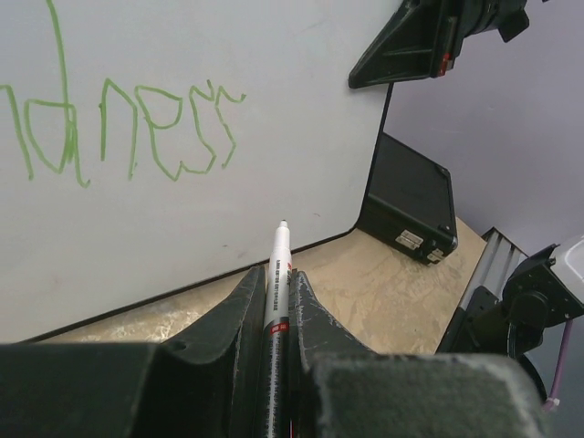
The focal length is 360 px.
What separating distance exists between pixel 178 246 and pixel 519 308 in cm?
35.5

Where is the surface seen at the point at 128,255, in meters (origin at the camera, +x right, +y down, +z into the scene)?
(-0.131, 0.026, 0.272)

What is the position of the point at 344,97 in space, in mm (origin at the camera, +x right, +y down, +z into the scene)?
(41, -111, 316)

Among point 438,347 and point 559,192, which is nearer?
point 438,347

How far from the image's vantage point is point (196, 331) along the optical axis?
80 millimetres

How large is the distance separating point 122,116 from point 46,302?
0.146 m

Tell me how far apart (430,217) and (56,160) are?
0.453 m

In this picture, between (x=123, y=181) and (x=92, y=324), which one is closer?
(x=123, y=181)

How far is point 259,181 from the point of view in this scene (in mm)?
311

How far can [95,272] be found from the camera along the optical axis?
0.262m

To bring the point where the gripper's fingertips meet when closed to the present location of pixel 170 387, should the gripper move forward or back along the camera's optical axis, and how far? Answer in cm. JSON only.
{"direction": "back", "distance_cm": 10.3}

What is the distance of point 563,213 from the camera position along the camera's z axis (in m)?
0.618

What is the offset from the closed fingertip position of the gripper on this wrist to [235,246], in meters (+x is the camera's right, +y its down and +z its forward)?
(-0.051, -0.001, 0.188)

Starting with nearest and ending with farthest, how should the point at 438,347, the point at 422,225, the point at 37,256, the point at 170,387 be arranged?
1. the point at 170,387
2. the point at 37,256
3. the point at 438,347
4. the point at 422,225

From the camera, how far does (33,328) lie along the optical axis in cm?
25.7

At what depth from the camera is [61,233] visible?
23.3cm

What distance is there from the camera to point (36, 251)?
0.229 metres

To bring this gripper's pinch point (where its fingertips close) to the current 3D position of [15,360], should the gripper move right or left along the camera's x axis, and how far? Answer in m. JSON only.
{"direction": "left", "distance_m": 0.018}

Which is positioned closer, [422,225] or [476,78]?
[422,225]

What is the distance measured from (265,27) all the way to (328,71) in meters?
0.068

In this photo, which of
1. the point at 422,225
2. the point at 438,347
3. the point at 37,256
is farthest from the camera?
the point at 422,225

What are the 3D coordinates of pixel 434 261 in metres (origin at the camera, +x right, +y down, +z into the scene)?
(0.201, 0.058, 0.521)

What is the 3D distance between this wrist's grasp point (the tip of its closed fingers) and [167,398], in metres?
0.102

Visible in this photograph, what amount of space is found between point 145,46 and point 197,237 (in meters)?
0.152

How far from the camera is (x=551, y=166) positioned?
0.598 metres

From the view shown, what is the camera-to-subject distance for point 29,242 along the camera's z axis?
0.734ft

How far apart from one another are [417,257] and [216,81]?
0.394 metres
